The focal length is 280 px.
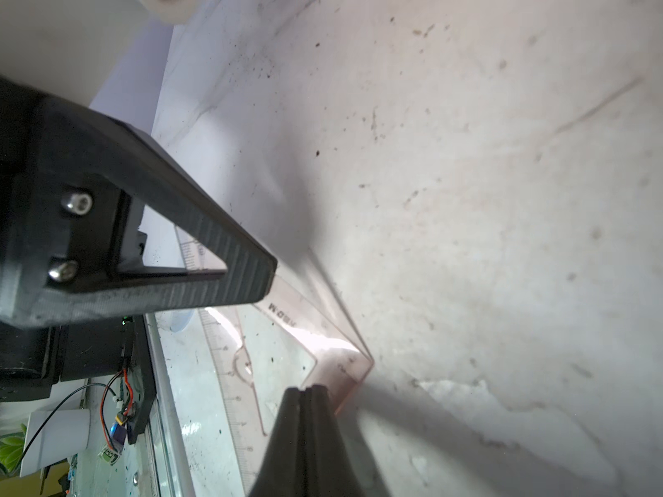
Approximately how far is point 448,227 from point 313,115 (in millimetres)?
78

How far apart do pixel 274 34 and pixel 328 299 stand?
0.486ft

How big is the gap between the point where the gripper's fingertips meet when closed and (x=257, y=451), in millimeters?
55

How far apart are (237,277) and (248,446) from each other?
8.4 centimetres

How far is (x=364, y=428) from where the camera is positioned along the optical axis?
9.1 centimetres

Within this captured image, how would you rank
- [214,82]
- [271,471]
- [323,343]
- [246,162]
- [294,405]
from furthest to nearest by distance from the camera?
[214,82]
[246,162]
[323,343]
[294,405]
[271,471]

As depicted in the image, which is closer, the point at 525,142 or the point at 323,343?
the point at 525,142

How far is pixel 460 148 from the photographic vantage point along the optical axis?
0.256 feet

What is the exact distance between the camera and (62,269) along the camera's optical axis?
0.09m

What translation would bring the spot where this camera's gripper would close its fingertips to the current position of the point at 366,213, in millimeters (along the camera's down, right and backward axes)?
(-60, 21, -2)

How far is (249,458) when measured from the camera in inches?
5.17

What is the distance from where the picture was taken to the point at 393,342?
0.286ft

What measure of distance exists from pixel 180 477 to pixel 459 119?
0.26 m

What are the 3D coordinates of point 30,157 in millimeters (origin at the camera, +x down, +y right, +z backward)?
(-26, -93, -76)

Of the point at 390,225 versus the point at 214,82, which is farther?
the point at 214,82

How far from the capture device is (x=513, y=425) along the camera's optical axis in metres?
0.07

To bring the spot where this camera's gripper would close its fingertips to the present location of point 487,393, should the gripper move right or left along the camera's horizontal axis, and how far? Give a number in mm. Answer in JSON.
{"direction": "right", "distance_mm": 45}

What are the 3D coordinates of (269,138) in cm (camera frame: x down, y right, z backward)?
(-5.6, -3.5, -14.9)

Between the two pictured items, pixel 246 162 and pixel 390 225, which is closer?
pixel 390 225

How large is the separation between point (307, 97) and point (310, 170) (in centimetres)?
3.5

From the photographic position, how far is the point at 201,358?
0.18m

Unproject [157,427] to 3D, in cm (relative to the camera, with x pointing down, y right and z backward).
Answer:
(14.6, -15.3, -23.2)

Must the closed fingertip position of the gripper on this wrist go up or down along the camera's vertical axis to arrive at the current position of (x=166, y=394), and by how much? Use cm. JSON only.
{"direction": "down", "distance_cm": 6.7}

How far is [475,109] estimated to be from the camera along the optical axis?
7.6cm

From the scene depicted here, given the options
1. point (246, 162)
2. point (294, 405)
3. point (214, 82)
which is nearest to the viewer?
point (294, 405)

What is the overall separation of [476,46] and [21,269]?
5.91 inches

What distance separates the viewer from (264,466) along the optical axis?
6.3 centimetres
